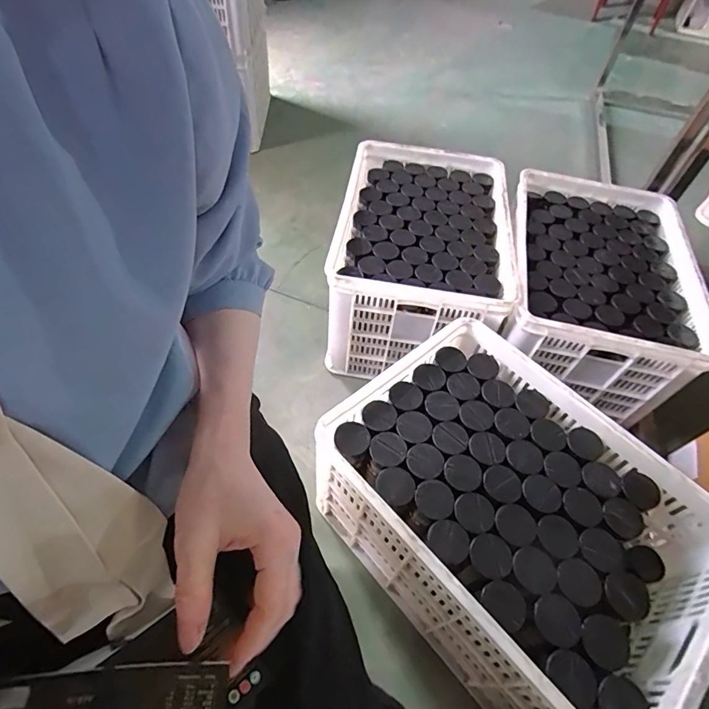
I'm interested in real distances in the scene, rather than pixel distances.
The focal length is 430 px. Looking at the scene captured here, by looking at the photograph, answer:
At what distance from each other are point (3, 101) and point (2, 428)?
16.3 cm

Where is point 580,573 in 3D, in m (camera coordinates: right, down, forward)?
(0.333, 0.323, 0.638)

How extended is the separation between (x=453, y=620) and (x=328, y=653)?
0.376 metres

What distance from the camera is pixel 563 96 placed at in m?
2.318

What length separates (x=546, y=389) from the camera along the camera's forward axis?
32.18 inches

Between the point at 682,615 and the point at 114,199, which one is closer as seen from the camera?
the point at 114,199

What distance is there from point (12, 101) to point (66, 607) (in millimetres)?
322

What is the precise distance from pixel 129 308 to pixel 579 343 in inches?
34.98

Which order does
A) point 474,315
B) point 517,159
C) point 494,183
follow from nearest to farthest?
point 474,315, point 494,183, point 517,159

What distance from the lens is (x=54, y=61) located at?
0.603 ft

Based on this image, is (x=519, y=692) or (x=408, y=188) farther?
(x=408, y=188)

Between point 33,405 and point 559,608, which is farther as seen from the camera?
point 559,608

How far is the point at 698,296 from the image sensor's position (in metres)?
0.974

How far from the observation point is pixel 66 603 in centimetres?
30.9

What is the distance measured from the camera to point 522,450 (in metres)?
0.753

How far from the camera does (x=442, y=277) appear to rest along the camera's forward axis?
1.006 m

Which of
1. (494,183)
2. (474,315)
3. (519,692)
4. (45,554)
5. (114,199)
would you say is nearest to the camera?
(114,199)

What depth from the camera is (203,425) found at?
324mm

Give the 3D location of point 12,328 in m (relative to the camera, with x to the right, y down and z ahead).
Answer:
(-0.169, -0.013, 0.214)

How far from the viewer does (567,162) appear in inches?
73.28

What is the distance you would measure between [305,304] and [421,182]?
0.491 m

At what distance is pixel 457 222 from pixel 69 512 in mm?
1061

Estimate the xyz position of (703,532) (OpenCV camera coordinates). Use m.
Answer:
(0.567, 0.290, 0.704)
